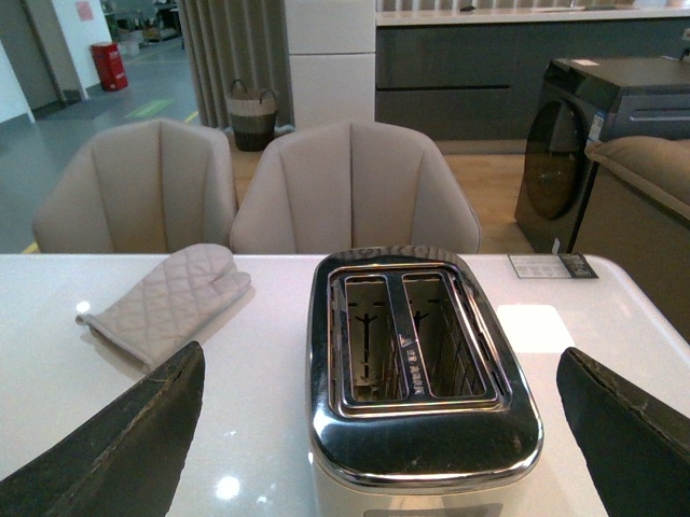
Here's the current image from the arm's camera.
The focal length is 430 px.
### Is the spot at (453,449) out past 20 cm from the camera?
yes

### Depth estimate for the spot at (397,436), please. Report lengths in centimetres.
Roughly 26.4 cm from the viewpoint.

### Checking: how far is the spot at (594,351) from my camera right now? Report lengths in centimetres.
Close to 58.7 cm.

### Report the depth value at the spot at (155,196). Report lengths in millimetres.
Roughly 983 mm from the viewpoint.

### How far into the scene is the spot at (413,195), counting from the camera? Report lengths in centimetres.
Somewhere near 91.8 cm.

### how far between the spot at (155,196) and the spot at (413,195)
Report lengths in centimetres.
My estimate is 58.5 cm.

